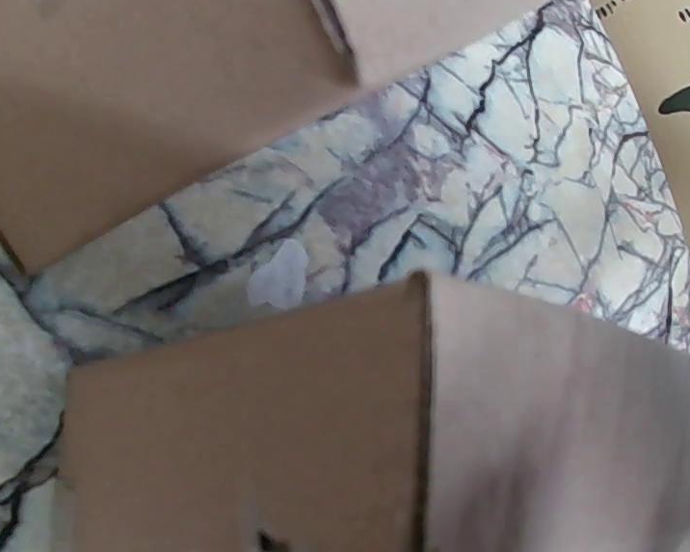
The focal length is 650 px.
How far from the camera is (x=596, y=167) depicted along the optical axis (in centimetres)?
48.7

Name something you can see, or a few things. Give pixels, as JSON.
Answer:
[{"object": "brown box", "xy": [264, 469]}]

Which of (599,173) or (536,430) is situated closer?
(536,430)

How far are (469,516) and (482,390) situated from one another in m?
0.016

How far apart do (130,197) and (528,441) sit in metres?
0.089

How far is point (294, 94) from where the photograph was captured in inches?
3.27

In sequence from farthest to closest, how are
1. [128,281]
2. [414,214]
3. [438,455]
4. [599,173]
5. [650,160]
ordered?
[650,160], [599,173], [414,214], [128,281], [438,455]

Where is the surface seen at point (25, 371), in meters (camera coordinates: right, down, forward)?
(-0.103, 0.030, 0.190)

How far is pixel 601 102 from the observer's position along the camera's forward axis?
0.530 m

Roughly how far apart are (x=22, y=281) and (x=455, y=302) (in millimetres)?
168

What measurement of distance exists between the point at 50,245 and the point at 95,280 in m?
0.046

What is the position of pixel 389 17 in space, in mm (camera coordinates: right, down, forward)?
(7, -33, 79)

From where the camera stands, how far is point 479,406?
7.8cm

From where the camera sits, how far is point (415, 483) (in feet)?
0.233

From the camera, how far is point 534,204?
40.7 cm

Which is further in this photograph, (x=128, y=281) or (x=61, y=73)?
(x=128, y=281)

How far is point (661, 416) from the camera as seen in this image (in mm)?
116

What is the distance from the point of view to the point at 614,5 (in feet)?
2.029
